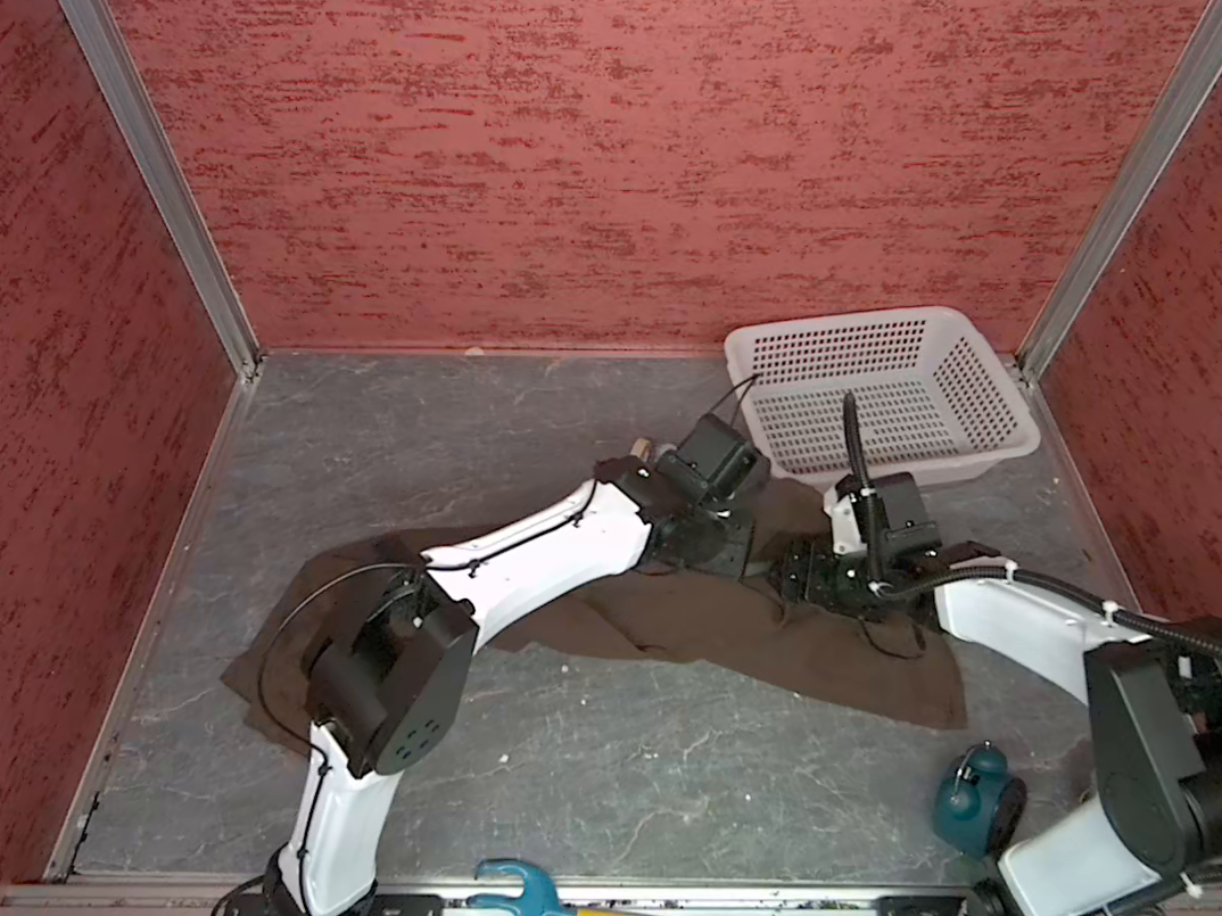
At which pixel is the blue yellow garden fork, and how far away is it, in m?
(537, 899), 0.765 m
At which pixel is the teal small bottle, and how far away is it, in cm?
(965, 806), 75.9 cm
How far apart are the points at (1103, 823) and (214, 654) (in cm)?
87.2
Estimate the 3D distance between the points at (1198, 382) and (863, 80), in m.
0.515
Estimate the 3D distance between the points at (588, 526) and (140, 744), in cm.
60.5
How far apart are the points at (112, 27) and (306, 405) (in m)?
0.504
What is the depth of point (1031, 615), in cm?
57.7
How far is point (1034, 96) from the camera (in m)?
0.959
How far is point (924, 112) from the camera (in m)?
0.969
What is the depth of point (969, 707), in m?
0.900
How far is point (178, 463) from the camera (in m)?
1.090
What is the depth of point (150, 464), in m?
1.029
